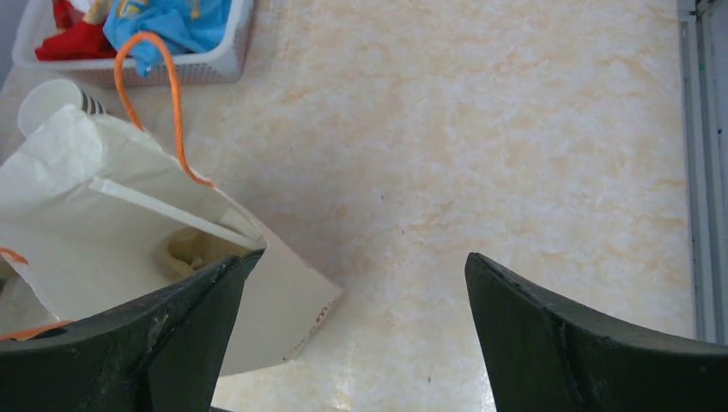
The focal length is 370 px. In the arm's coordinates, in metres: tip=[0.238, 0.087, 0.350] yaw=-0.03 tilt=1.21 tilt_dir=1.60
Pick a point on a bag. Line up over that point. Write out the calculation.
Bag: pixel (107, 210)
Spot straight below the gripper: (399, 314)
Offset right in the image ~ -0.276 m
Offset up in the image ~ 0.088 m
Image right, in the arm's axes = (cos(yaw), sin(yaw)) = (cos(-0.03), sin(-0.03)) = (1.000, -0.030)
Image up, in the arm's axes = (-sin(yaw), cos(yaw)) = (0.030, 1.000)
Move = offset right * image right + offset up * image up = -0.276 * (1.000, -0.030) + 0.088 * (0.030, 1.000) = (-0.273, 0.096) m
Goal = tip + move = (0.238, 0.087) + (-0.273, 0.096) = (-0.035, 0.183) m
Length of the move = sqrt((-0.273)**2 + 0.096**2) = 0.289 m
Lined up to begin with (within 0.02 m)? 0.289 >= 0.02, so no
